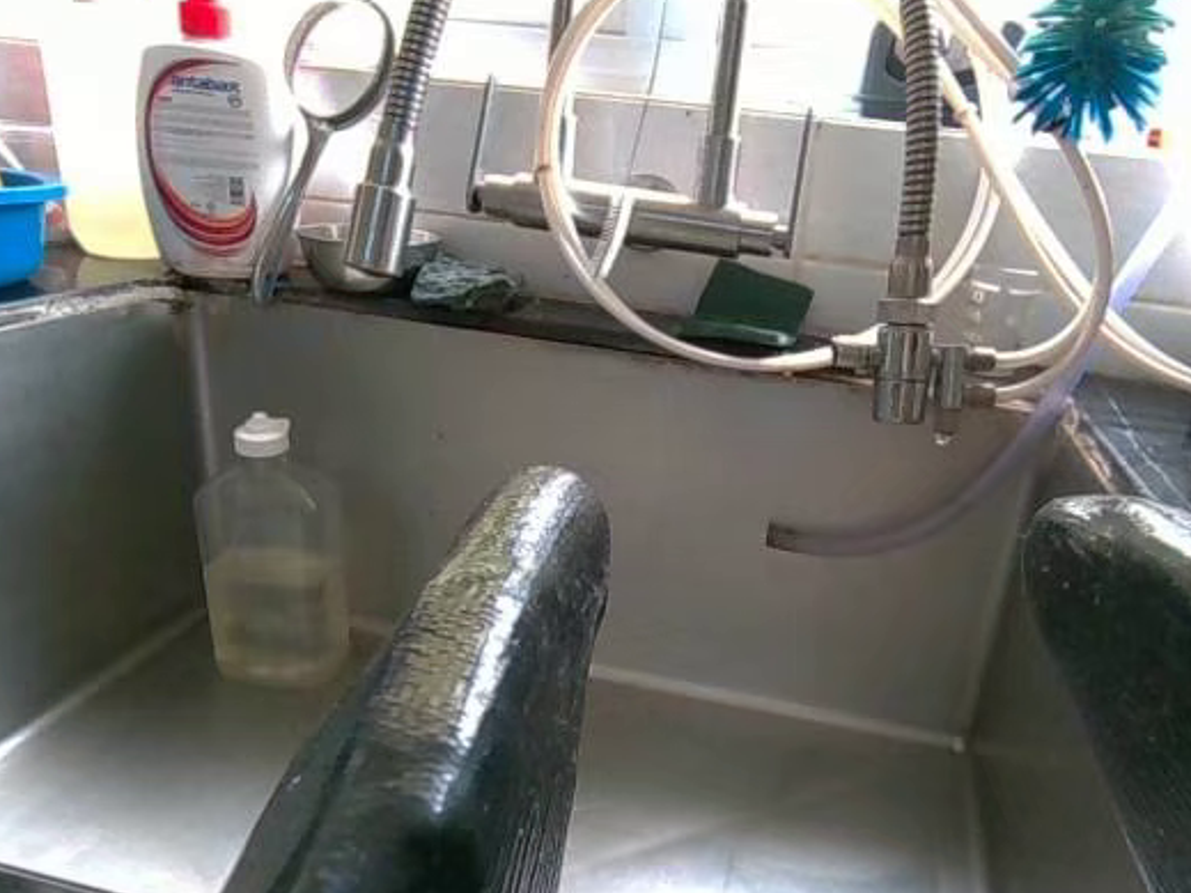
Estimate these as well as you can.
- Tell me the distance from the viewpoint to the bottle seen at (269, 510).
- 53.8 cm.
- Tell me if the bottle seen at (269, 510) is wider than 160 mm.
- No.
